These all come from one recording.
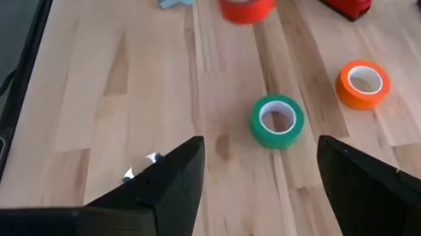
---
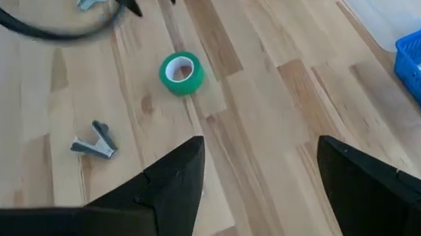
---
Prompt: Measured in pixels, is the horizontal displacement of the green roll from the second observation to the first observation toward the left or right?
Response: Right.

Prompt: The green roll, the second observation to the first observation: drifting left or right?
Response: Right.

